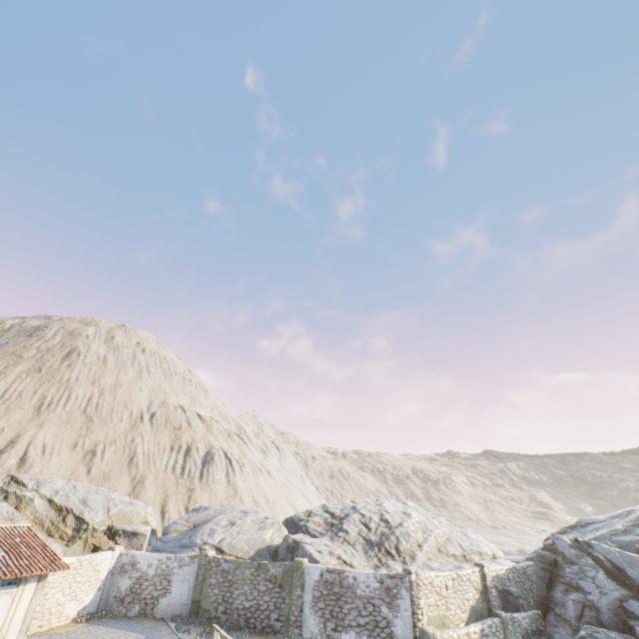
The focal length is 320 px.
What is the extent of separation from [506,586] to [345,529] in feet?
34.7

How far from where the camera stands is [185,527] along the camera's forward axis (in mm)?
25156

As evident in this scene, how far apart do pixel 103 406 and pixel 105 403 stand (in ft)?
3.12

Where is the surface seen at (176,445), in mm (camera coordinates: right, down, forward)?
(-23403, 20630, 52188)

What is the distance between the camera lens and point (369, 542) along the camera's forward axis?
23359 millimetres

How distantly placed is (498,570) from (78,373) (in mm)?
67565

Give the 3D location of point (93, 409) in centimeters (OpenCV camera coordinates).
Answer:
(-3694, 1476, 5219)

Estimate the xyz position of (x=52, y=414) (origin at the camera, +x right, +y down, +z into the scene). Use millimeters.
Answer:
(-39498, 14101, 47250)

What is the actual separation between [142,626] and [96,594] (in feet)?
12.9

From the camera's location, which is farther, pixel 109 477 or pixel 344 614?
pixel 109 477

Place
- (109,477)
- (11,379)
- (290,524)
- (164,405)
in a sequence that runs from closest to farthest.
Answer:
(290,524)
(109,477)
(11,379)
(164,405)

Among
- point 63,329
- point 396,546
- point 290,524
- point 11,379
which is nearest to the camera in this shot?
point 396,546

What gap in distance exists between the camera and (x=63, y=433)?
44.9m

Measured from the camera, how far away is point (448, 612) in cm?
1617

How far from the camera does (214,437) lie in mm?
59312

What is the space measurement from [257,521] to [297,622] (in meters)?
8.96

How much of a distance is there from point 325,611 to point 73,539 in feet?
55.0

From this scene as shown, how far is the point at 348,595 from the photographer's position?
53.1ft

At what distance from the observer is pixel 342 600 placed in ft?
53.1

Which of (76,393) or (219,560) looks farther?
(76,393)

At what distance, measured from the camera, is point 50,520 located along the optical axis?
68.9 feet

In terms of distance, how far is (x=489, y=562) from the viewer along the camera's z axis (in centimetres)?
2327

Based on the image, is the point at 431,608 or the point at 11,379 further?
the point at 11,379
